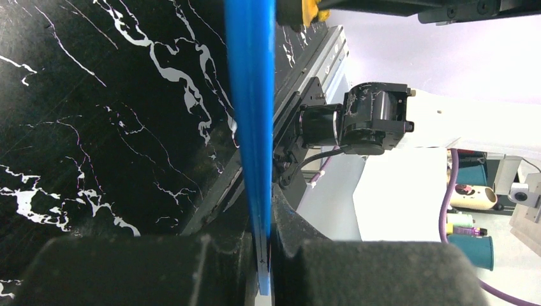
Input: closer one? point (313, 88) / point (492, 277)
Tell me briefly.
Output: Pretty sure it's point (313, 88).
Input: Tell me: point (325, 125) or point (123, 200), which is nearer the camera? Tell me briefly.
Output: Point (123, 200).
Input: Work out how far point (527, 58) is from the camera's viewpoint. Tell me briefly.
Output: Roughly 495 mm from the viewpoint.
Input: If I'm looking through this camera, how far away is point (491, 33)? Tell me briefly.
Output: 489 mm.
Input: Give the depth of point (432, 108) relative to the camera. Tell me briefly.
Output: Approximately 325 mm.
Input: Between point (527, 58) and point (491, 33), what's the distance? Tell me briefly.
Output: About 82 mm apart.
